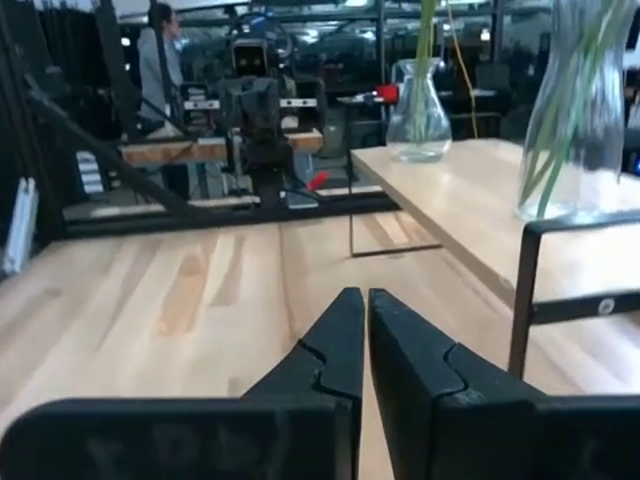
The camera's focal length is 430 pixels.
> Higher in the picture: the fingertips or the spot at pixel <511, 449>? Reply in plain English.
The fingertips are higher in the picture.
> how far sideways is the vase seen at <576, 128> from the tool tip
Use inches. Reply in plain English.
Best guess: 4.9 inches right.
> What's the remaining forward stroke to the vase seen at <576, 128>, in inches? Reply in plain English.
5.8 inches from the fingertips.
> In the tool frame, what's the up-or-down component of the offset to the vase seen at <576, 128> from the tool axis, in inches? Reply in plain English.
You need 1.1 inches up.
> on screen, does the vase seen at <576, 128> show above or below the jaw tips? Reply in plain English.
In the camera image, the vase seen at <576, 128> is above the jaw tips.
